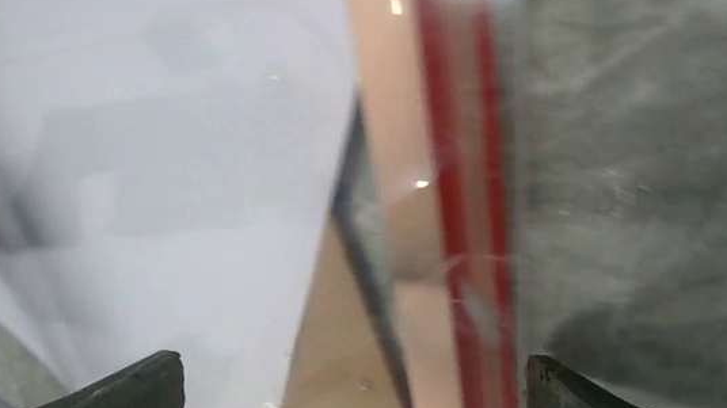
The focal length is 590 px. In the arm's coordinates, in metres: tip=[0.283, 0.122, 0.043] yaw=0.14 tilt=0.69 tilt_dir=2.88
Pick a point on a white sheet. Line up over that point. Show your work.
White sheet: pixel (125, 96)
Where the gripper would land: (418, 307)
Error right in the image ≈ -0.125 m
Error up in the image ≈ 0.038 m
Image right, in the arm's axes = (cos(yaw), sin(yaw)) = (cos(0.14), sin(0.14)) = (0.990, 0.140)
Image up, in the arm's axes = (-sin(yaw), cos(yaw)) = (-0.140, 0.990)
Move = error right * image right + error up * image up = -0.125 * (0.990, 0.140) + 0.038 * (-0.140, 0.990) = (-0.129, 0.020) m
Goal = tip + move = (0.283, 0.122) + (-0.129, 0.020) = (0.154, 0.142) m
Distance to move = sqrt((-0.129)^2 + 0.020^2) = 0.131 m
Lined up already (within 0.02 m)? 0.131 >= 0.02, so no
